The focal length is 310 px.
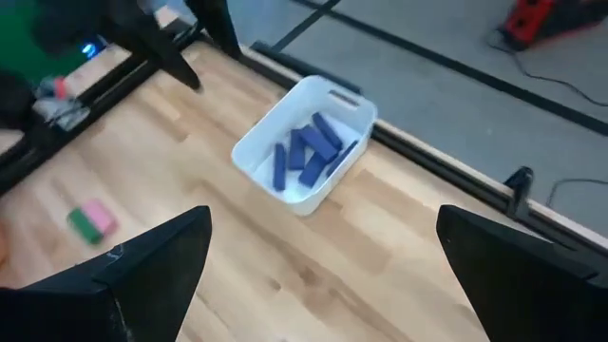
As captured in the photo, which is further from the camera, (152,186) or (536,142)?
(536,142)

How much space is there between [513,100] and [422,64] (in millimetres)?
485

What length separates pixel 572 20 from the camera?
1.525 metres

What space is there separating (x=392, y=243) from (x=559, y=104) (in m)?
1.553

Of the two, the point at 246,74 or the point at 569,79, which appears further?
the point at 569,79

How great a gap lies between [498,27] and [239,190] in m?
1.919

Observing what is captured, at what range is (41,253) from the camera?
1.661ft

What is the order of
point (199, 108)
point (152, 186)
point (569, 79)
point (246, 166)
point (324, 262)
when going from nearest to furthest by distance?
point (324, 262)
point (246, 166)
point (152, 186)
point (199, 108)
point (569, 79)

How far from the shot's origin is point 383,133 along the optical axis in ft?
1.668

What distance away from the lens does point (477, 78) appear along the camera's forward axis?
5.232 ft

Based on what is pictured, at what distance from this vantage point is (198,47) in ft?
2.308

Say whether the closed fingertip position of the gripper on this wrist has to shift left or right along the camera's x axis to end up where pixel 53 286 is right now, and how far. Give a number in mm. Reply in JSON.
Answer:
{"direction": "left", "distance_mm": 57}

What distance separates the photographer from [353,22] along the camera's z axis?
193.4 cm

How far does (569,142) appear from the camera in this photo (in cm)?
136.3

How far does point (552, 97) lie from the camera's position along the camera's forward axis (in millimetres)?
1480

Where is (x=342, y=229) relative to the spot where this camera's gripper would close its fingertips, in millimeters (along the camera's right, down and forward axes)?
(49, 71, 347)

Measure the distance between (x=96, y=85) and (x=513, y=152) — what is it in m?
1.575

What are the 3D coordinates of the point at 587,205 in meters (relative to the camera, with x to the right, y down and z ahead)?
(1.144, 0.148, 1.225)

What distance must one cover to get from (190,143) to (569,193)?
1.481 metres

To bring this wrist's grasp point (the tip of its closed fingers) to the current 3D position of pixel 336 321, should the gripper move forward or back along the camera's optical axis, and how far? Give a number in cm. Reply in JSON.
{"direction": "forward", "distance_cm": 28.9}

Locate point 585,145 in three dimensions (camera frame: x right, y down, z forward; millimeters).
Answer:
(1249, -101, 1346)

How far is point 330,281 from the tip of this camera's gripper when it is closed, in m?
0.343

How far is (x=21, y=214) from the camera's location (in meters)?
0.550

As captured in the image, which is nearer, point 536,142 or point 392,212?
point 392,212

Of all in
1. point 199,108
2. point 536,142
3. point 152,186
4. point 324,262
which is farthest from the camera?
point 536,142

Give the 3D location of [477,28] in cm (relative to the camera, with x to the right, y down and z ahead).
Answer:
(101.1, -81.2, 176.5)

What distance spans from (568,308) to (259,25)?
7.350ft
